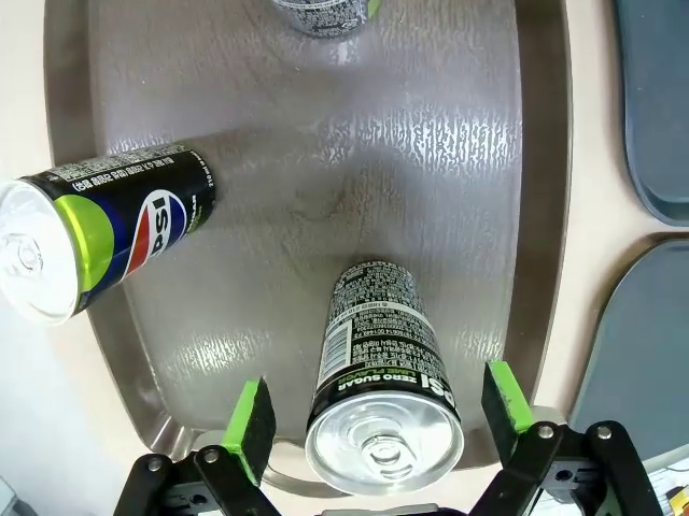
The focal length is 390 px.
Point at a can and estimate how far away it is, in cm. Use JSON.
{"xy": [383, 430], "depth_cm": 10.5}
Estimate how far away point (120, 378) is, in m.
0.236
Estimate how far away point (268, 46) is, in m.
0.175
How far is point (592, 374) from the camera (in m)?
0.240
